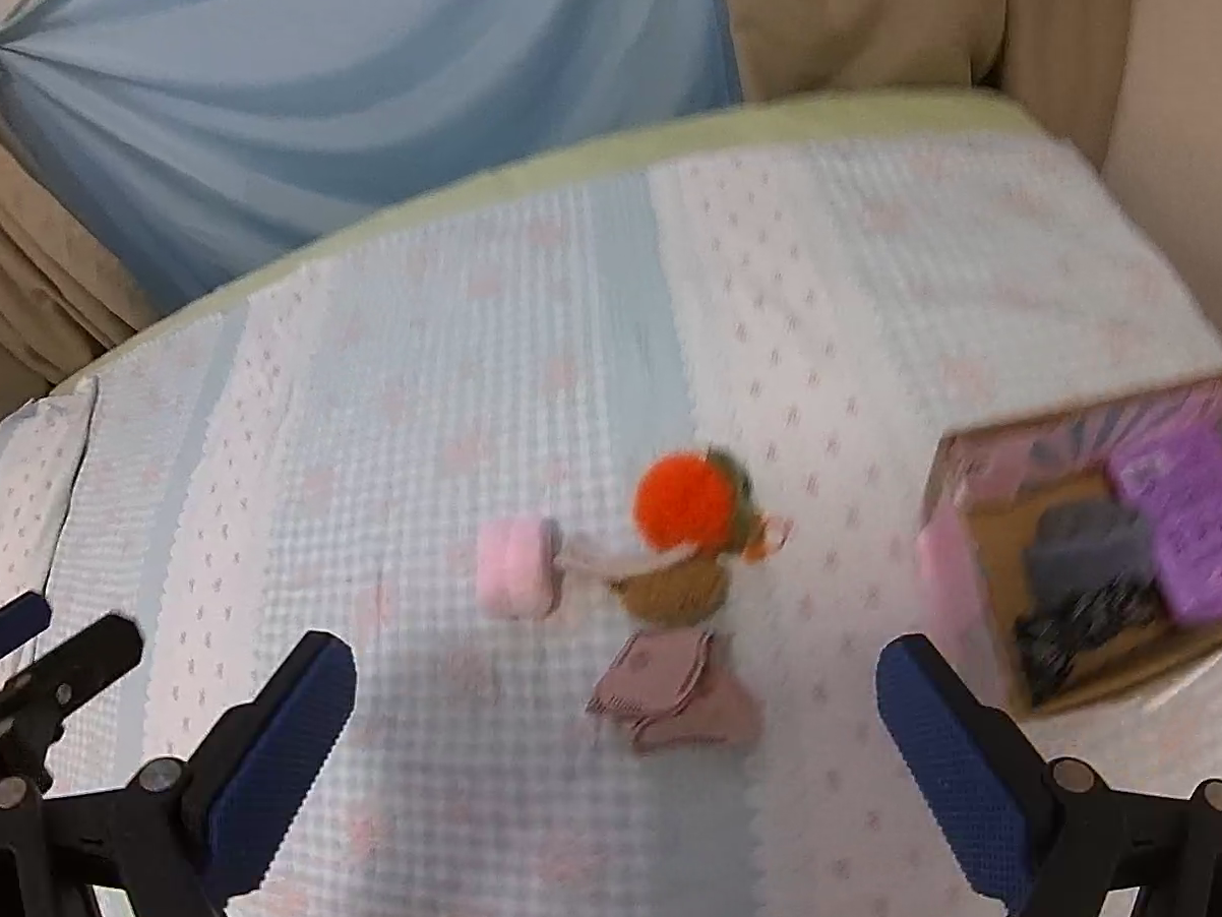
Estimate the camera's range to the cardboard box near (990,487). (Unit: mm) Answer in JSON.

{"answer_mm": 352}

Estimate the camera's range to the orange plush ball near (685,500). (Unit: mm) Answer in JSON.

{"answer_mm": 413}

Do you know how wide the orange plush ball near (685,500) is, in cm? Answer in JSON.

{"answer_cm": 6.9}

